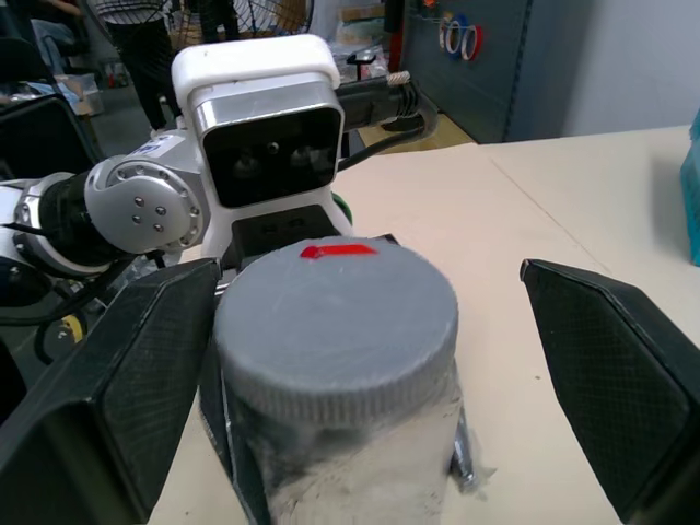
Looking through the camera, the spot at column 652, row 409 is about 61 mm away.
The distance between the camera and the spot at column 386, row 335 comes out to 71 mm.
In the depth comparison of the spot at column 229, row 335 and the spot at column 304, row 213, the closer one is the spot at column 229, row 335.
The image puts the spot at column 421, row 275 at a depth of 85 mm.
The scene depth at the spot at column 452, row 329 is 75 mm.
